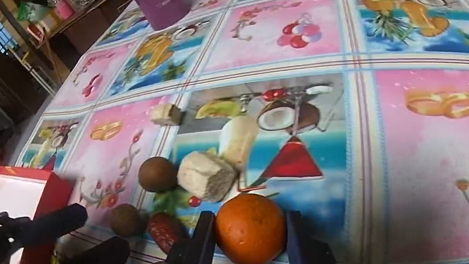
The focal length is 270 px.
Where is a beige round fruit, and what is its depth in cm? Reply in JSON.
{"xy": [127, 222], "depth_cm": 14.9}
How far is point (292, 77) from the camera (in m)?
0.190
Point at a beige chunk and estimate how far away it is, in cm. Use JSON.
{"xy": [204, 175], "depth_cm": 13.7}
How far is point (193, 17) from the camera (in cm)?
32.9
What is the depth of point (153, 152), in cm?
19.9
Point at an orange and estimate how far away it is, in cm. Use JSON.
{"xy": [250, 222], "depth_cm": 10.6}
